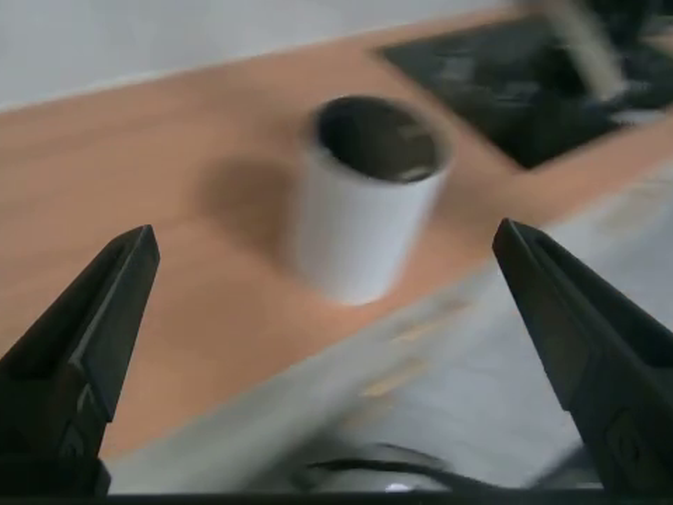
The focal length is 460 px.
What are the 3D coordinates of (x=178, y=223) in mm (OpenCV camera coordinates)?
(-213, -39, 592)

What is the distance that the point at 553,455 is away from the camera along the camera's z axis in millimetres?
1378

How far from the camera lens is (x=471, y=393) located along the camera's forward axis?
140.9cm

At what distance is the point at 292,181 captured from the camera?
0.680 m

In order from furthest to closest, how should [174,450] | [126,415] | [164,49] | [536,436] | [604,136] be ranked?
[536,436] → [604,136] → [164,49] → [174,450] → [126,415]

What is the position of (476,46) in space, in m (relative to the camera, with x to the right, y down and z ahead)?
(0.322, -0.481, 1.089)

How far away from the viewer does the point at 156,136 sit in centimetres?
69.2

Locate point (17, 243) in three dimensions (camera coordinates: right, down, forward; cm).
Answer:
(-39.8, -1.2, 52.4)

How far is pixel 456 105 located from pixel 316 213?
0.569 m

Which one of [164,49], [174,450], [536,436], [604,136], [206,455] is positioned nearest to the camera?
[174,450]

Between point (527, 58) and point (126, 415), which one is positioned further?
point (527, 58)

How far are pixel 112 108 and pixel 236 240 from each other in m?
0.348

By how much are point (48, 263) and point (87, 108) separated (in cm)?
31.8

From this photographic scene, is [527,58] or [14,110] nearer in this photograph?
[14,110]

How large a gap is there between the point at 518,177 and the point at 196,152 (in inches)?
21.28

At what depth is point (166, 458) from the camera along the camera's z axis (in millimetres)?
509

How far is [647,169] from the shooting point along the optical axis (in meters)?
0.909

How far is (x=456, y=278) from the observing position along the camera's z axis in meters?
0.629

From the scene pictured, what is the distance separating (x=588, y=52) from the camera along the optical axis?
1.099m

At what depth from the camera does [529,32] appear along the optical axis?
1201 millimetres

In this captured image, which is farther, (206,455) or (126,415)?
(206,455)

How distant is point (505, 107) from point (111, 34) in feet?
2.456

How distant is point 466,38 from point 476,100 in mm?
272
